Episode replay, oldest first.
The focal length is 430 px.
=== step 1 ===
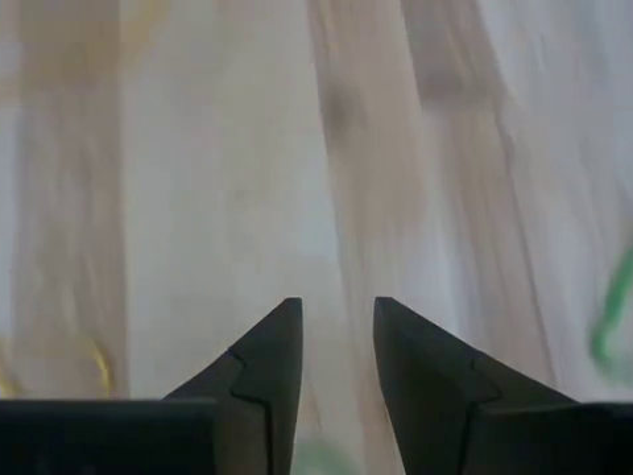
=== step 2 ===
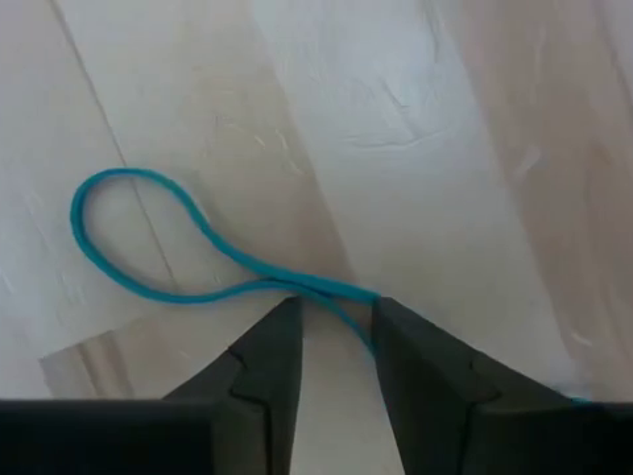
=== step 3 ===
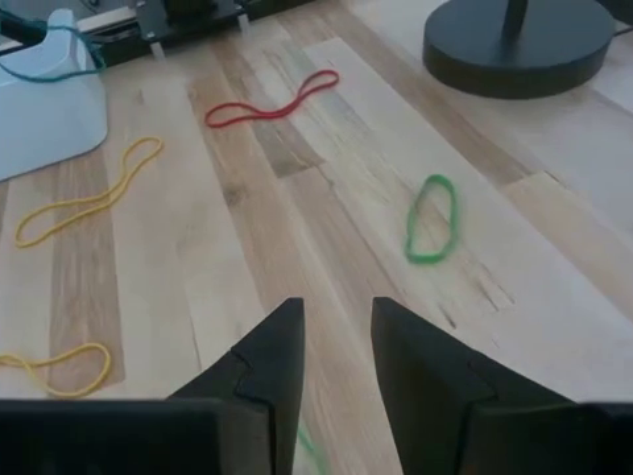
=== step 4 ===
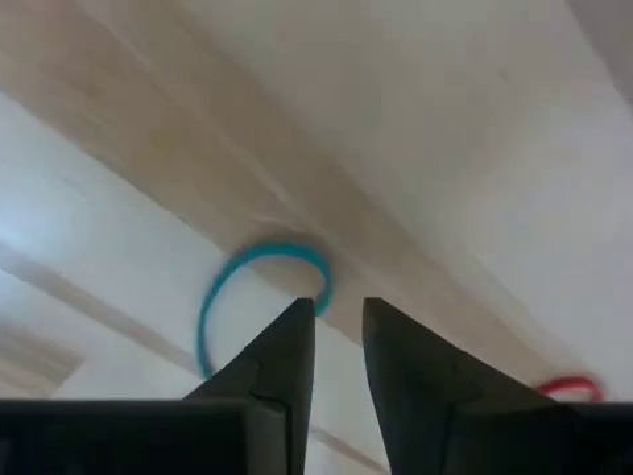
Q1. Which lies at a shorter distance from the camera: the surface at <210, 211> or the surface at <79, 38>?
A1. The surface at <79, 38> is nearer the lens.

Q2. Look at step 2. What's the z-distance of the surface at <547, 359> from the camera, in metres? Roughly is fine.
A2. The surface at <547, 359> sits about 0.11 m away.

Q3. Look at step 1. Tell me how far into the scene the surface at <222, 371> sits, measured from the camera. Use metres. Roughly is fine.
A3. 0.07 m, roughly.

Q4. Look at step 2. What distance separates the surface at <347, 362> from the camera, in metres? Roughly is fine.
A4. About 0.11 m.

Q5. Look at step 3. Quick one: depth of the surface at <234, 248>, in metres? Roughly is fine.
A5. 0.29 m.

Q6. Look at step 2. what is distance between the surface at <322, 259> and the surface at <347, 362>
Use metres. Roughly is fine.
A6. 0.03 m

